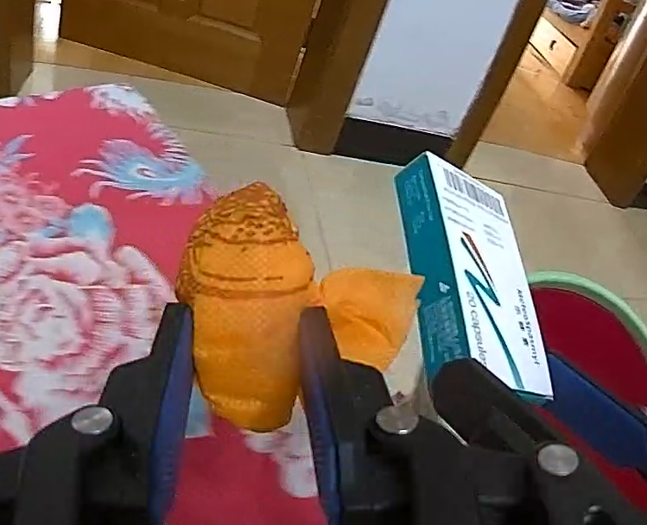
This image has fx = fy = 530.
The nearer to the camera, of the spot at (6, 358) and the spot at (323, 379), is the spot at (323, 379).
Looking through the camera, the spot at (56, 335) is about 24.2 centimeters away.
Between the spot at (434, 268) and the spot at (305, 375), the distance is 7.3 centimeters.
